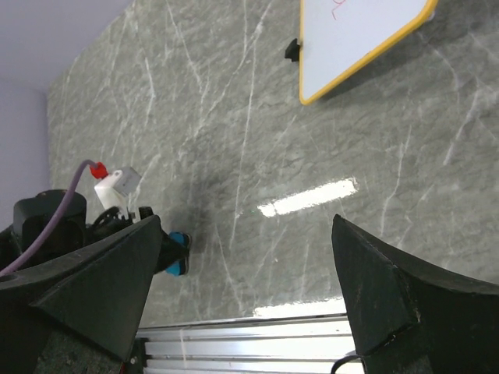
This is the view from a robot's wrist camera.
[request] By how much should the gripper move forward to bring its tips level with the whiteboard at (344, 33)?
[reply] 24.2 cm
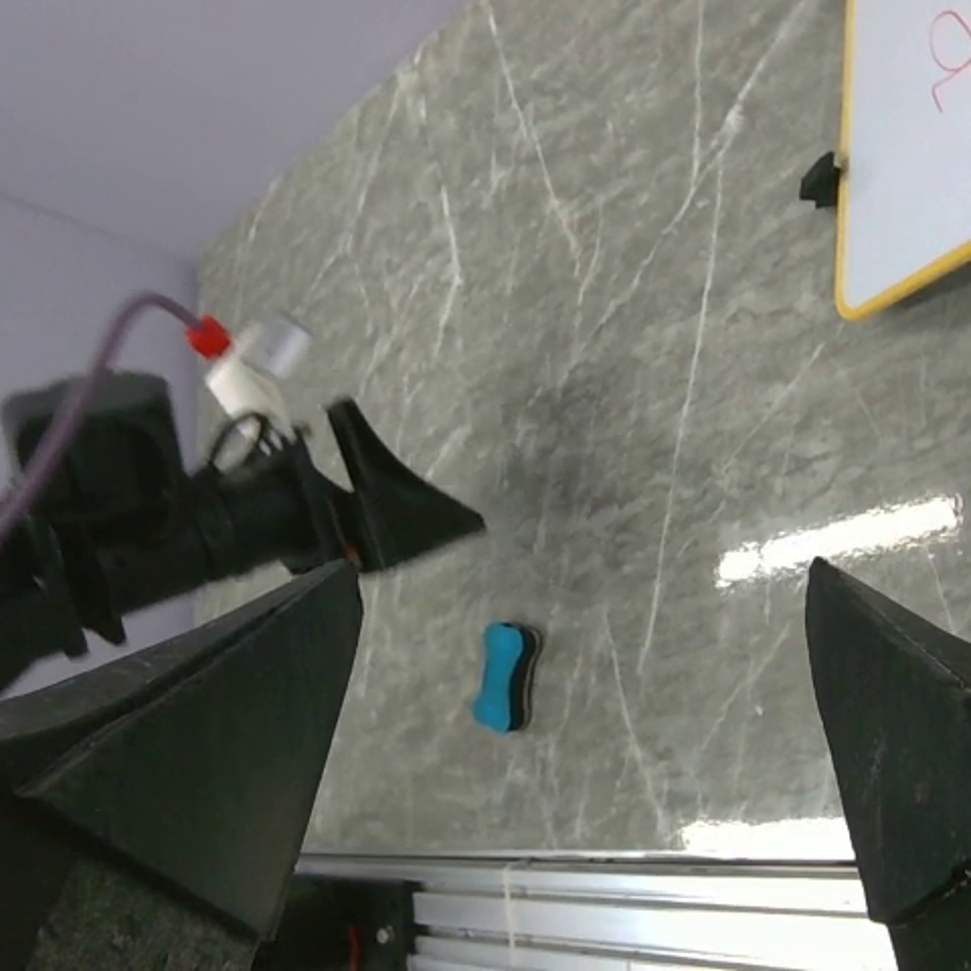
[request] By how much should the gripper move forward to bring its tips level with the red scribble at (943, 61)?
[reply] 27.7 cm
